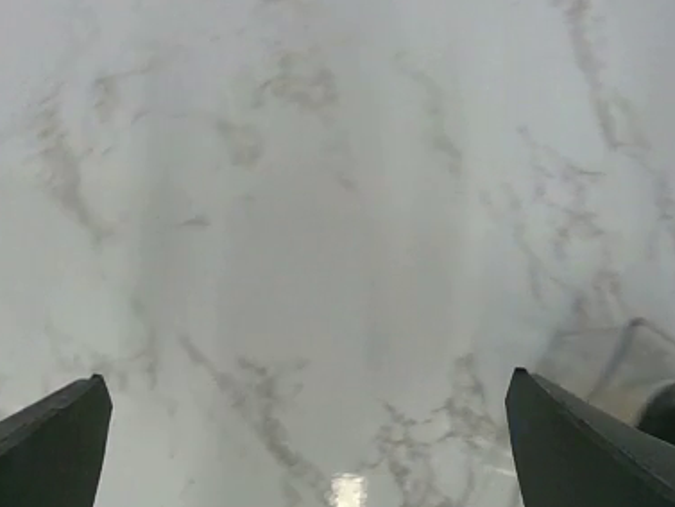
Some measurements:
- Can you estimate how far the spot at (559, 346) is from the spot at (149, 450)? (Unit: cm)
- roughly 21.5 cm
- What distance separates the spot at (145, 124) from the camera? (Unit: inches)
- roughly 12.9 in
